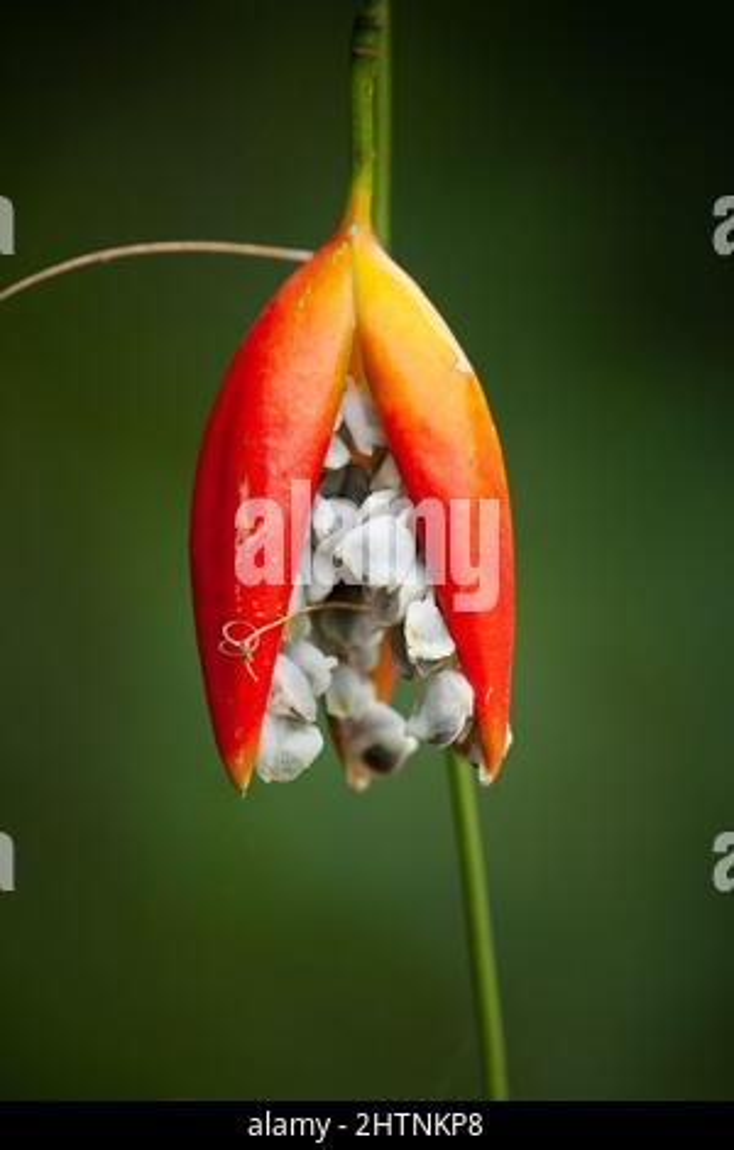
What's the span of the red and orange fruit skin near (x=265, y=468) along its longest direction, in cm? Answer in JSON.
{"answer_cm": 5.9}
What's the span of the seed cluster near (x=360, y=625) along its longest direction, in cm? Answer in JSON.
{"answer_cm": 4.3}
Looking at the green stem near (x=478, y=926), how wide is it, in cm? Answer in JSON.
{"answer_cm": 0.3}
